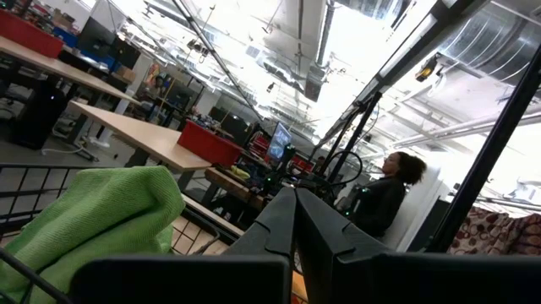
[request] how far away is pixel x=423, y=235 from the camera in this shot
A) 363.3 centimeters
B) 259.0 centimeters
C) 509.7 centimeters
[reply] A
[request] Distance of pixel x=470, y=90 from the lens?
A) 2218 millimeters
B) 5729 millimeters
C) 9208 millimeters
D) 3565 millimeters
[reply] D
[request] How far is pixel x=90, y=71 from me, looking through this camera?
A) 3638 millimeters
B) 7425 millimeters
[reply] A
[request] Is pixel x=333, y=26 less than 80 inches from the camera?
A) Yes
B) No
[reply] B
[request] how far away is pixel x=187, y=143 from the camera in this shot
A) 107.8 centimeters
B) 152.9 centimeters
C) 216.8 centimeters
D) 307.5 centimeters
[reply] C
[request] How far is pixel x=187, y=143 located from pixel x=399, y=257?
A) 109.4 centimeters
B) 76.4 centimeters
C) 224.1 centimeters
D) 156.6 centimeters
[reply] C
